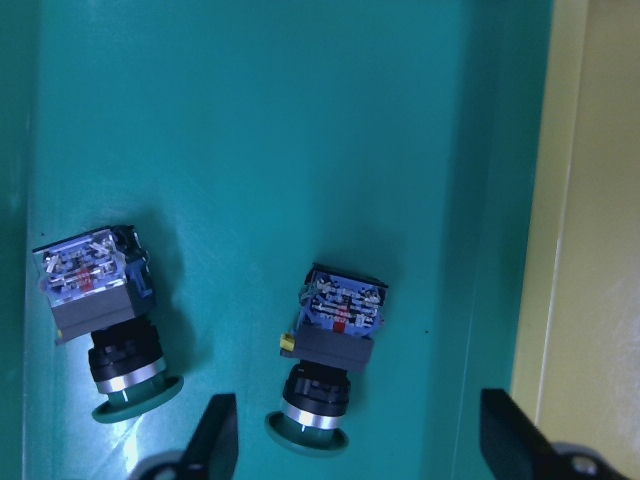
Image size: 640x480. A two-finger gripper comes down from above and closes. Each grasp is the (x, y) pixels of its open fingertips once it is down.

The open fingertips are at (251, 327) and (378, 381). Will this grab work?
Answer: Yes

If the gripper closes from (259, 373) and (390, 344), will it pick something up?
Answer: Yes

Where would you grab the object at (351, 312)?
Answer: [[257, 333], [380, 364]]

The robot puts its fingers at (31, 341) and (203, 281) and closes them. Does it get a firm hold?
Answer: Yes

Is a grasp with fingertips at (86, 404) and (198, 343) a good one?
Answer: Yes

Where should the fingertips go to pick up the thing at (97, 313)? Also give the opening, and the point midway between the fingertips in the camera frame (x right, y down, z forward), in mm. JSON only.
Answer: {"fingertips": [[54, 336], [181, 295]], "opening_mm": 60, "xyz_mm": [-92, 35, 211]}

